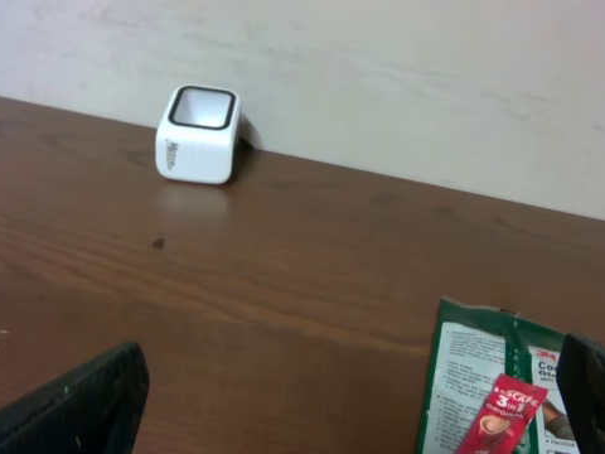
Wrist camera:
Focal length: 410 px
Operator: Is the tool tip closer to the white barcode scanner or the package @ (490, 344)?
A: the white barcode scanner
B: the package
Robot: B
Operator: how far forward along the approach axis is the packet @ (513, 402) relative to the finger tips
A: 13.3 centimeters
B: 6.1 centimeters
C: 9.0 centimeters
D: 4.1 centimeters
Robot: A
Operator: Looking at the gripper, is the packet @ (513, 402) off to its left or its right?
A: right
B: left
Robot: A
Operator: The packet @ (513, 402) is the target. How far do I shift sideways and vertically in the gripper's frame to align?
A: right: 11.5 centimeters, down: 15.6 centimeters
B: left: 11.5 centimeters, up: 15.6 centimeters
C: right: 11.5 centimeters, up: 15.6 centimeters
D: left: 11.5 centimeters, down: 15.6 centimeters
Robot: A
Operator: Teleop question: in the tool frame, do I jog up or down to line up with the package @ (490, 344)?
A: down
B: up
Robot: A
